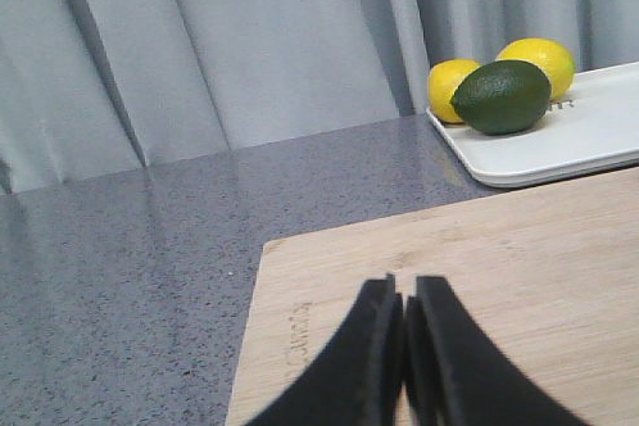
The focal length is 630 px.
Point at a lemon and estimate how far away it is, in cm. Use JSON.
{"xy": [447, 75], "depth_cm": 59.6}
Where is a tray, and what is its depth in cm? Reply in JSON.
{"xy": [601, 128], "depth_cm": 53.0}
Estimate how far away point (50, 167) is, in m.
0.655
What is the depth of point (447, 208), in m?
0.387
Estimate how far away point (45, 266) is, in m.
0.458
